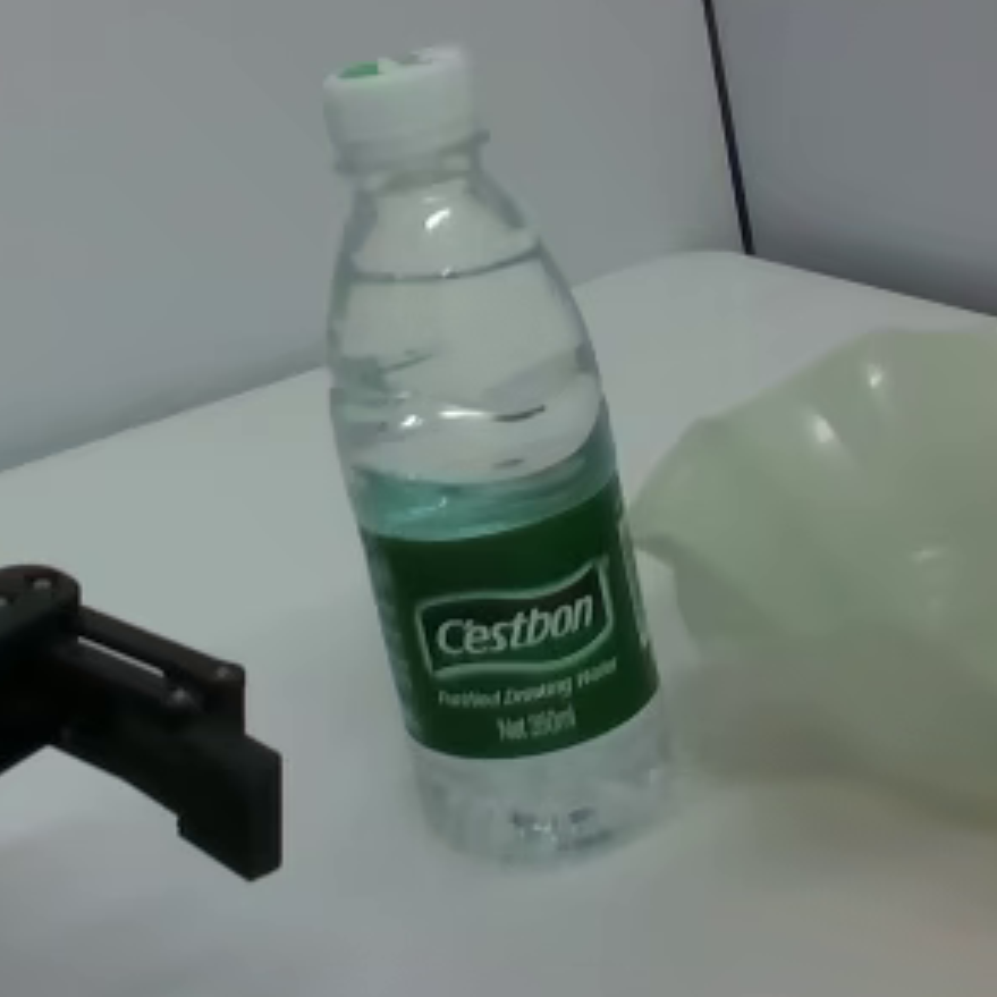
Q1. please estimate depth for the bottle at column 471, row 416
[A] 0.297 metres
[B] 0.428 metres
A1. [B] 0.428 metres

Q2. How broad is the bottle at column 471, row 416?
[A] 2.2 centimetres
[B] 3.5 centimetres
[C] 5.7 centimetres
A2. [C] 5.7 centimetres

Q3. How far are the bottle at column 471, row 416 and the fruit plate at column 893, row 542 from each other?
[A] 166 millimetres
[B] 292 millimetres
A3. [A] 166 millimetres

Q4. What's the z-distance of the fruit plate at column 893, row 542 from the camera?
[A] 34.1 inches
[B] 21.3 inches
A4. [B] 21.3 inches

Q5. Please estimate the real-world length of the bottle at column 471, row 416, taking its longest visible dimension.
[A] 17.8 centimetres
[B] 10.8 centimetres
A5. [A] 17.8 centimetres

